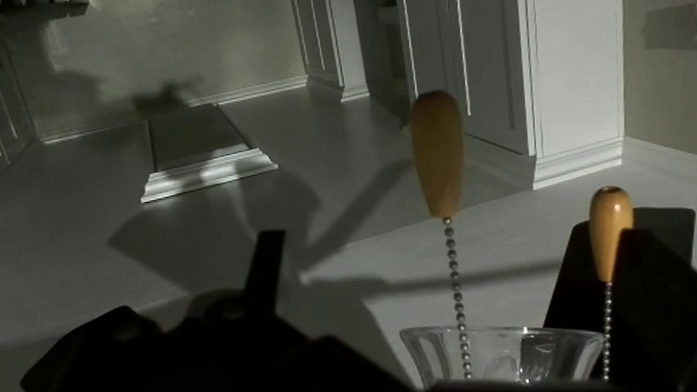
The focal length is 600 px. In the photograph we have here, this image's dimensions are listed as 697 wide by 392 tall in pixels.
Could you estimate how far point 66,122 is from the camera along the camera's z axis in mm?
3761

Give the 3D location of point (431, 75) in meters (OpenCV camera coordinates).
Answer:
(0.329, -0.482, 2.409)

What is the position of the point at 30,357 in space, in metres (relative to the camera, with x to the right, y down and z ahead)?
(-0.669, 0.340, 1.261)

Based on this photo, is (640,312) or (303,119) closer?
(640,312)

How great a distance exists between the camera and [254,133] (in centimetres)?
301.2

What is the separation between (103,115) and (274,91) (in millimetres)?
1120

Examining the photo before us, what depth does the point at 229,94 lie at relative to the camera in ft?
13.440

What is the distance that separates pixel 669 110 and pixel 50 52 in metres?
3.409

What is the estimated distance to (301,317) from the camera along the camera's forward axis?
1246 millimetres

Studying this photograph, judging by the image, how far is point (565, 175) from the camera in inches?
73.52

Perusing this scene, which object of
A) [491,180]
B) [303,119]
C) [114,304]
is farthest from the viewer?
[303,119]

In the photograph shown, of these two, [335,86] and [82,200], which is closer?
[82,200]

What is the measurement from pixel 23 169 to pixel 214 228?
176.4 centimetres

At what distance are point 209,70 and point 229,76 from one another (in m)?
0.142

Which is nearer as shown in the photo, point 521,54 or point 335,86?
point 521,54

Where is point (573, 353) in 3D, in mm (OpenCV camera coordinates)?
(119, 84, 320)

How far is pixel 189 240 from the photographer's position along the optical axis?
175.1 cm

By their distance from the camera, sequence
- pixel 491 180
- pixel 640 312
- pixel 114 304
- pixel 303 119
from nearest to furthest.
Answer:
pixel 640 312, pixel 114 304, pixel 491 180, pixel 303 119

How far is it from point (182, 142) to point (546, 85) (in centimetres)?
166.2

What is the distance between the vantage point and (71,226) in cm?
206.2

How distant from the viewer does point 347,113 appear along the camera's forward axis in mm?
3159

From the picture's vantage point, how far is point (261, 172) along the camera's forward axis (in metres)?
2.312

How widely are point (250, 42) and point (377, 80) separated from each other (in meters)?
1.019
